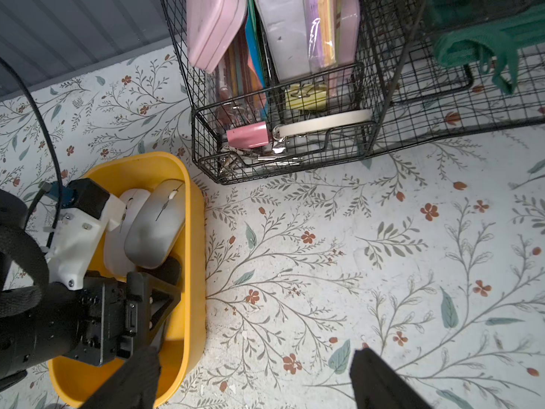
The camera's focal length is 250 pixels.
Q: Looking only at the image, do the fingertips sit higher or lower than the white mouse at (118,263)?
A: The fingertips are lower in the image.
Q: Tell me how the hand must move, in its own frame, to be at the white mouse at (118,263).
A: Using the gripper's own axes, the move from the fingertips to the white mouse at (118,263) is 0.180 m left, 0.104 m down and 0.198 m forward.
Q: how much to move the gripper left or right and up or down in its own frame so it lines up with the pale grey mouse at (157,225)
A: To center the pale grey mouse at (157,225) on the tool axis, the gripper moves 0.123 m left and 0.055 m down.
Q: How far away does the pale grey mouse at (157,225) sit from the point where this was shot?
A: The pale grey mouse at (157,225) is at a depth of 0.303 m.
